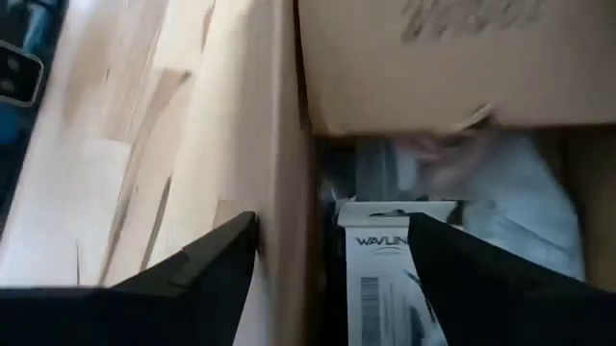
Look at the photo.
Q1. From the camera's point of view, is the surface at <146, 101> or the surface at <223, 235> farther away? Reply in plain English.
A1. That would be the surface at <146, 101>.

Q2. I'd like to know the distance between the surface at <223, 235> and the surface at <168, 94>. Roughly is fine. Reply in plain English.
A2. That's roughly 23 centimeters.

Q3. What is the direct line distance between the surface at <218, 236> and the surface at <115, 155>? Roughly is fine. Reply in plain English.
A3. They're about 24 centimeters apart.

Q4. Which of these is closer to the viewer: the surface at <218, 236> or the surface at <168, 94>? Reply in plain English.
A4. Going with the surface at <218, 236>.

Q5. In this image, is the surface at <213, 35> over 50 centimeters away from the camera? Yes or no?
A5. no

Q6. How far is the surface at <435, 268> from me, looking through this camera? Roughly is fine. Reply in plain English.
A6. About 9 centimeters from the camera.

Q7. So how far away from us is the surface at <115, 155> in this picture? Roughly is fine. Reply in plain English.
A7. I'd say 27 centimeters.

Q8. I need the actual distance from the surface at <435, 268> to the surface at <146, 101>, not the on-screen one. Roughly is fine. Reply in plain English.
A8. That's roughly 27 centimeters.

